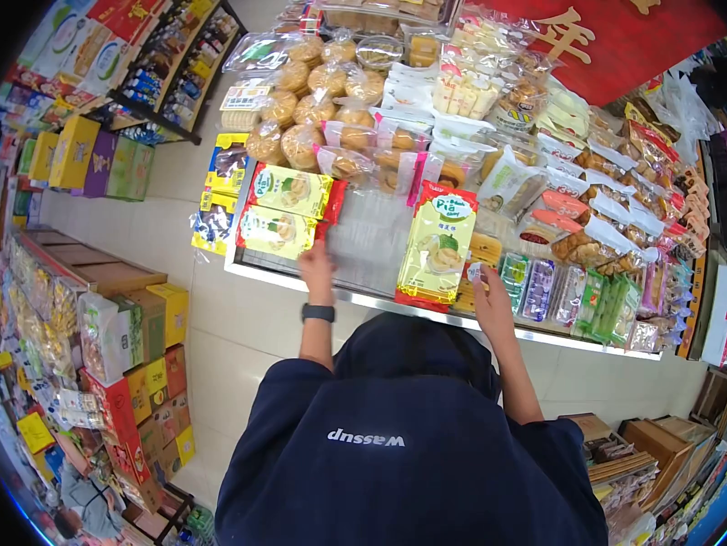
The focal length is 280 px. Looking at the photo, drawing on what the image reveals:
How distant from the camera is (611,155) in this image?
44.5cm

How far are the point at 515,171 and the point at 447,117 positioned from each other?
0.190 meters

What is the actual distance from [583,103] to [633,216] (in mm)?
340

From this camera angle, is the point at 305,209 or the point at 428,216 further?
the point at 305,209

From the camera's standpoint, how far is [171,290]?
4.688 ft

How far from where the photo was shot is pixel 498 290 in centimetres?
46.3

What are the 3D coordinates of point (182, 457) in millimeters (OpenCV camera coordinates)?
(-1309, 1283, 1331)

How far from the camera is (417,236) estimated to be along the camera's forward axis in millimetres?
501

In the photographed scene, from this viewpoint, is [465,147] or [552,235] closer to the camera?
[465,147]

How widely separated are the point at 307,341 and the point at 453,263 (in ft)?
0.974

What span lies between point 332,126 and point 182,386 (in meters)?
1.900

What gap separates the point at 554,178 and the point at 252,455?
2.416 feet

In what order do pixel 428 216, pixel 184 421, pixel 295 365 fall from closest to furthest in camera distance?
1. pixel 295 365
2. pixel 428 216
3. pixel 184 421

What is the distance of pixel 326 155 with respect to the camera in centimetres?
53.2

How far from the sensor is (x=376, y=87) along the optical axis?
21.48 inches

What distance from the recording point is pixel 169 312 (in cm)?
135.4

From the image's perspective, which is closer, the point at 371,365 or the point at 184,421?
the point at 371,365

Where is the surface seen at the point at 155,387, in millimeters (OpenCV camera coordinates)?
(-1252, 665, 1208)

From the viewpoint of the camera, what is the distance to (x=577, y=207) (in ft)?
1.693

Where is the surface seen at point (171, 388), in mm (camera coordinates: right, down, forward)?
(-1271, 741, 1388)

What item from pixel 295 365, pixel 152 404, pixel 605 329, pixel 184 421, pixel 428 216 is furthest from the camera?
pixel 184 421

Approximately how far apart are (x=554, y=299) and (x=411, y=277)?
46.0cm

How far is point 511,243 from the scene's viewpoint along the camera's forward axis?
2.265ft
